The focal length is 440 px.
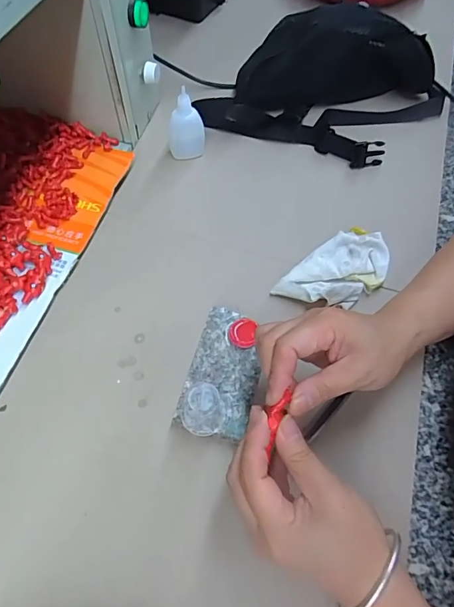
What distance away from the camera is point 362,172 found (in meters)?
0.553

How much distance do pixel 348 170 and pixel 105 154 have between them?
1.016 ft

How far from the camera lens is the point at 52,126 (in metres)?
0.531

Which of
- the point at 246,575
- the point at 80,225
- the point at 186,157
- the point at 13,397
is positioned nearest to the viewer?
the point at 246,575

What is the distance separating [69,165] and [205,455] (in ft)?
1.217

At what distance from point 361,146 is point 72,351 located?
41.5cm

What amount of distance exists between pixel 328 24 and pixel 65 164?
0.378m

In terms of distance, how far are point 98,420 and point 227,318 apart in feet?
0.479

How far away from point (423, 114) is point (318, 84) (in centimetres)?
15.5

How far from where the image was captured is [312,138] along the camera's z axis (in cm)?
57.0

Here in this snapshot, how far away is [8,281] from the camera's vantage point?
422mm

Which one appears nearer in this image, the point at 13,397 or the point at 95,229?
the point at 13,397

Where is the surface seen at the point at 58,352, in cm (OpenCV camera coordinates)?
(-15.7, 4.5, 40.6)

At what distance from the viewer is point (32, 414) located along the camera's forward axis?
0.380 metres

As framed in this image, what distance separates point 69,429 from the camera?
1.244 feet

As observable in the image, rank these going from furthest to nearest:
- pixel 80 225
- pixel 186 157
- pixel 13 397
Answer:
pixel 186 157 → pixel 80 225 → pixel 13 397

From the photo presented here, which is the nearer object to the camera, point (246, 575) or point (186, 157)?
point (246, 575)

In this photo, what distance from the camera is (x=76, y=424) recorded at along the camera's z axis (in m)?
0.382

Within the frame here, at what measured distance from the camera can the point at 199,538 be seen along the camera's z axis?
347mm

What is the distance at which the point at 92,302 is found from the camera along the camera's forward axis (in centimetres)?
43.8

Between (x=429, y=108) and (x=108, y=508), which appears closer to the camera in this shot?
(x=108, y=508)

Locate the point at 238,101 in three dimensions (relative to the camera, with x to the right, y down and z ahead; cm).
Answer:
(1.5, -26.7, 55.9)

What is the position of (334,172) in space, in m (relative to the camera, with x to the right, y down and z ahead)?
(0.138, -0.170, 0.556)
